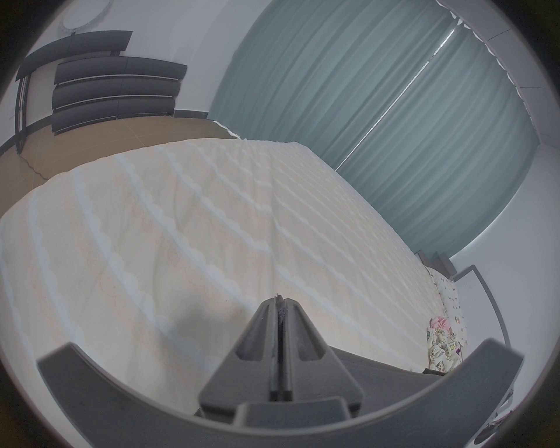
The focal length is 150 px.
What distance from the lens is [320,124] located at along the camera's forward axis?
1207 mm

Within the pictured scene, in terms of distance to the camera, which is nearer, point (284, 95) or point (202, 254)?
point (202, 254)

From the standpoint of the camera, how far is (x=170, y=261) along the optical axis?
0.465 feet

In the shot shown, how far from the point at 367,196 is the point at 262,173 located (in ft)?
4.239

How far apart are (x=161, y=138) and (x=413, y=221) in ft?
7.875

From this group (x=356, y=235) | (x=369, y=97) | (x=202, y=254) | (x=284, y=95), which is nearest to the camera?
(x=202, y=254)

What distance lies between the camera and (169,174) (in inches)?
8.18

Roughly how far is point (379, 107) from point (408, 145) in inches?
16.03

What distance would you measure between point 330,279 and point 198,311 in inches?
8.63

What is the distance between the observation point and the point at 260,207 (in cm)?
28.5

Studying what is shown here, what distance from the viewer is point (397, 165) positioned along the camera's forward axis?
1076mm

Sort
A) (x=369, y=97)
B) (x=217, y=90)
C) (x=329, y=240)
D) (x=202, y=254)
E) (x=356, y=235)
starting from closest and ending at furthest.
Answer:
(x=202, y=254) → (x=329, y=240) → (x=356, y=235) → (x=369, y=97) → (x=217, y=90)

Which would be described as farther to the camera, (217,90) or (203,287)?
(217,90)

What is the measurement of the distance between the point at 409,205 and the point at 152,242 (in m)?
1.749

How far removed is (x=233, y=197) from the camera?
26.6cm

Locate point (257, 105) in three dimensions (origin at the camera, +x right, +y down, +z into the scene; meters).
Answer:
(-0.225, -1.247, 1.337)

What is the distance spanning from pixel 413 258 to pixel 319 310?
1.201 metres

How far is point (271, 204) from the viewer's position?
0.305m

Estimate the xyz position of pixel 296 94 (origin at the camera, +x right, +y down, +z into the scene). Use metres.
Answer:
(0.164, -1.220, 1.151)

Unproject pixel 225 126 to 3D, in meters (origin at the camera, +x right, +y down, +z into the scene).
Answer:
(-0.656, -1.196, 1.605)

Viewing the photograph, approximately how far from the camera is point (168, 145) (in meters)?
0.238

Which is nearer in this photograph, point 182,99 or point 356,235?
point 356,235

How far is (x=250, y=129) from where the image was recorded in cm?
149.6
